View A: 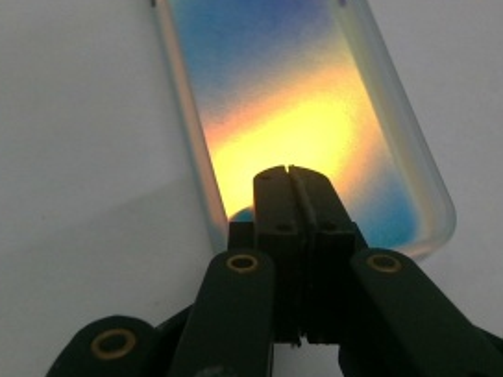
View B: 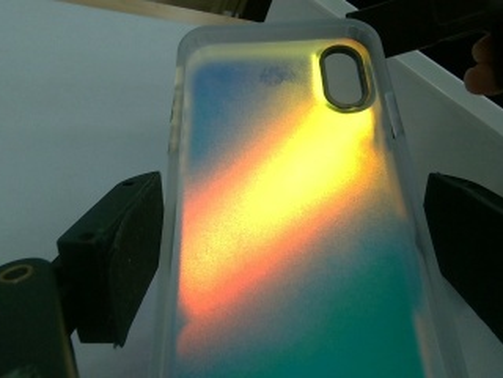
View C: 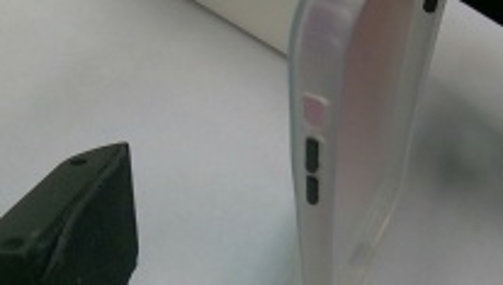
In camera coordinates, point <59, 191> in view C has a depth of three inches.
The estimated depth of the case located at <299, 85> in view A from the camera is five inches.
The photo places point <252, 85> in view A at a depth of five inches.
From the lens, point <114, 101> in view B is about nine inches away.
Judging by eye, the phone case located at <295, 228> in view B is three inches from the camera.
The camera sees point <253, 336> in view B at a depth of three inches.
